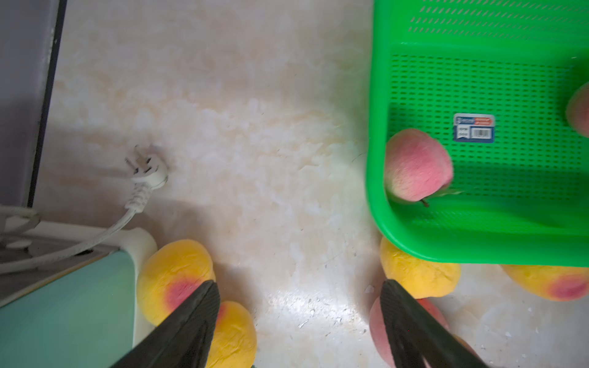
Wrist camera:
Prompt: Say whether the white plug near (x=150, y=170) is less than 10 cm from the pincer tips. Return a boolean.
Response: false

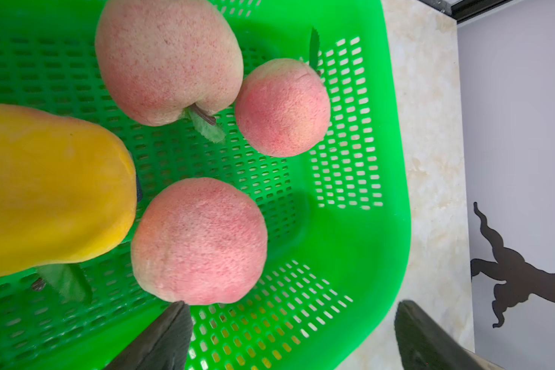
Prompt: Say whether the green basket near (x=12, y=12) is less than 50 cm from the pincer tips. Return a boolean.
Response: true

